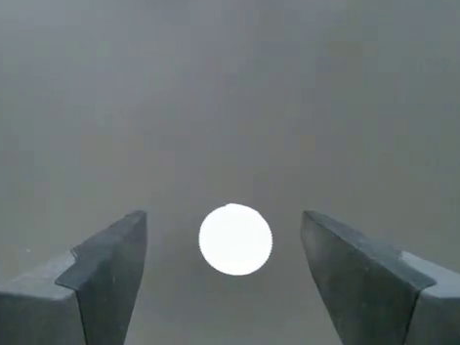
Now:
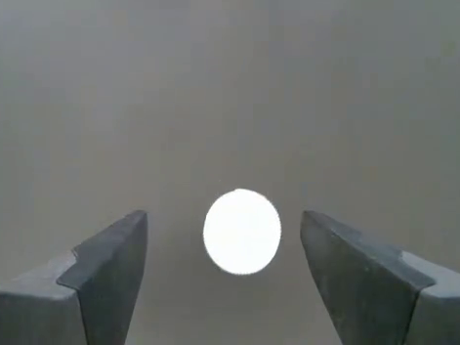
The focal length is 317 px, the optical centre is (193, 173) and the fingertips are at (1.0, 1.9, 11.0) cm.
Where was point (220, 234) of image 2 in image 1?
[215, 236]
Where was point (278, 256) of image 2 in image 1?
[274, 257]
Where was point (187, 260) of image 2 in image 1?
[185, 261]
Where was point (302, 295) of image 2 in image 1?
[295, 295]
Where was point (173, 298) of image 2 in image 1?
[172, 297]
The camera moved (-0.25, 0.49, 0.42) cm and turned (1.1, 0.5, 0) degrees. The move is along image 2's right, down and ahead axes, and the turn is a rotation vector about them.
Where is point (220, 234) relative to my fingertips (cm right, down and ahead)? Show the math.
In image 1: (215, 236)
Lens distortion: small
Corrected for the turn = (215, 236) rotated by (-1.1, -0.5, 0) degrees = (212, 242)
Shift in x = 212 - 220 = -8 px, too small to triangulate
Estimated depth ~ 11.0 cm
Right of the camera = (x - centre x) * depth / focal length = (220 - 193) * 11.0 / 317 = 0.9 cm
Down from the camera = (y - centre y) * depth / focal length = (234 - 173) * 11.0 / 317 = 2.1 cm
Offset = (right, down, depth) - fingertips = (0.9, 2.1, 11.0) - (1.0, 1.9, 11.0) = (-0.1, 0.2, 0.0) cm
Between the fingers? yes
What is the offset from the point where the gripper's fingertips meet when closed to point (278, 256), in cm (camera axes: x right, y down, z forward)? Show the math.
In image 1: (274, 257)
Lens distortion: small
Corrected for the turn = (274, 257) rotated by (-1.1, -0.5, 0) degrees = (271, 263)
Shift in x = 271 - 278 = -7 px, too small to triangulate
Estimated depth ~ 17.0 cm
Right of the camera = (x - centre x) * depth / focal length = (278 - 193) * 17.0 / 317 = 4.6 cm
Down from the camera = (y - centre y) * depth / focal length = (256 - 173) * 17.0 / 317 = 4.5 cm
Offset = (right, down, depth) - fingertips = (4.6, 4.5, 17.0) - (1.0, 1.9, 11.0) = (3.6, 2.6, 6.0) cm
Between the fingers? no
